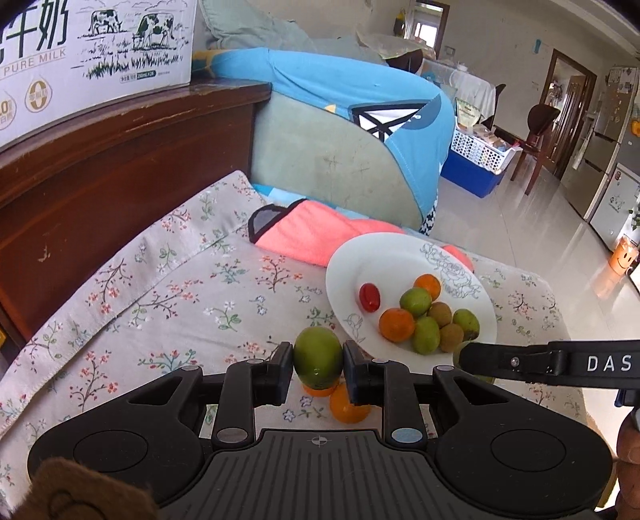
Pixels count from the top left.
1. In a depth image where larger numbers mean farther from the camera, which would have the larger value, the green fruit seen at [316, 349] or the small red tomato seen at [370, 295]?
the small red tomato
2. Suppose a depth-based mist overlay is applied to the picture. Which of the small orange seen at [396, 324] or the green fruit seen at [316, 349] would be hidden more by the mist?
the small orange
